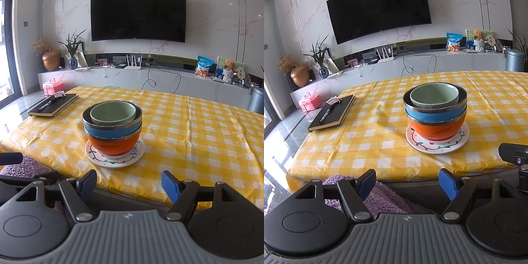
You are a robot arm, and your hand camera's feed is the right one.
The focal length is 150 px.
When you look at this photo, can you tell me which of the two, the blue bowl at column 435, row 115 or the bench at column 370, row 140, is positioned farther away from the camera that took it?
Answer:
the bench
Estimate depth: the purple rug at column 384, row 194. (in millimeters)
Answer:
about 248 millimeters
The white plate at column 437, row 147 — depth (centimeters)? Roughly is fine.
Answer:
about 31 centimeters
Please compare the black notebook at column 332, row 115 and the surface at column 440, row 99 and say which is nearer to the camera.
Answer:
the surface at column 440, row 99
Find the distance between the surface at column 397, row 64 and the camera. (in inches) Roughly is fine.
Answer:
about 65 inches
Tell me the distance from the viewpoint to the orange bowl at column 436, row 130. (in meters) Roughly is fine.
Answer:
about 0.27 meters
